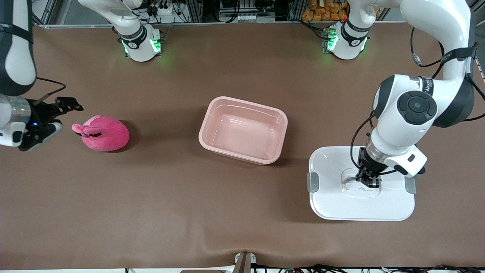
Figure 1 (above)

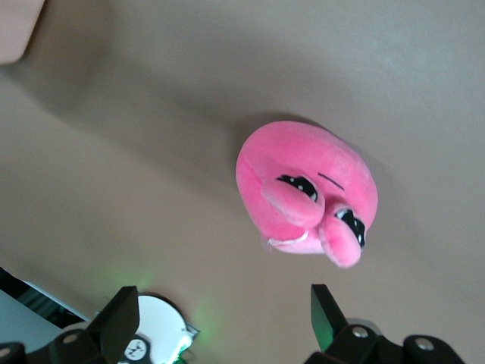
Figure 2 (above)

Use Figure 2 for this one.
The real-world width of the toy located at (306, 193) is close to 0.177 m.
